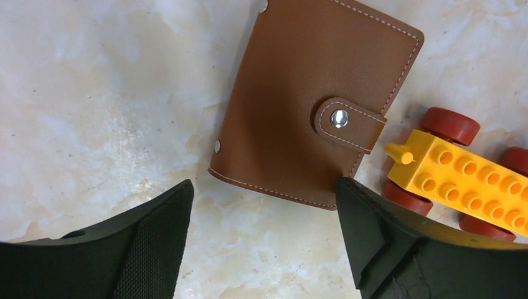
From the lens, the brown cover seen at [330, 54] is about 0.129m away.
